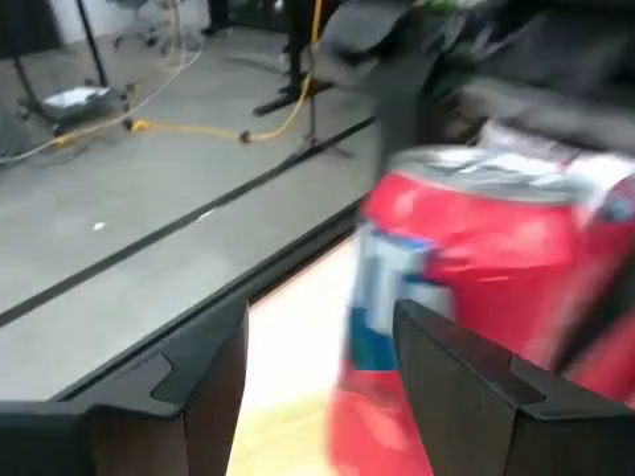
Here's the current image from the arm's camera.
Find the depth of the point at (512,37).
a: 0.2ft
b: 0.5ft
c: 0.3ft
b
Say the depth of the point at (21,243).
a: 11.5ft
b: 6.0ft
b
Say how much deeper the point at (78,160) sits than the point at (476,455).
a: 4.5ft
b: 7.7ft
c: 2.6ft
b
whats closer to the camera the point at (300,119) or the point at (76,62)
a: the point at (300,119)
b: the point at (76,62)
a
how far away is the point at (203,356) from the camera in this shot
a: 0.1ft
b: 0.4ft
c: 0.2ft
c
